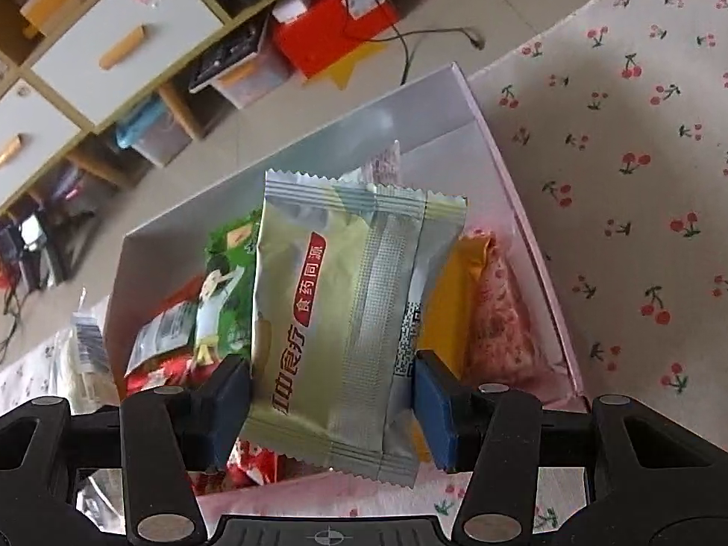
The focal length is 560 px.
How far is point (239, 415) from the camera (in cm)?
11.5
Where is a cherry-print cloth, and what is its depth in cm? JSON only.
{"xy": [724, 192], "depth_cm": 20.1}
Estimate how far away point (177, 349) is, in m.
0.281
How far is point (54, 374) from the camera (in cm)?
41.2
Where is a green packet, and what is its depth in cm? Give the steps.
Location: (351, 259)
Edges: (315, 464), (368, 185)
Size in pixels = √((368 - 315)² + (464 - 185)²) = 284 px
True size ≈ 7.2 cm
Distance from the camera = focal length · true size / size in pixels = 560 · 7.2 / 284 = 14.2 cm
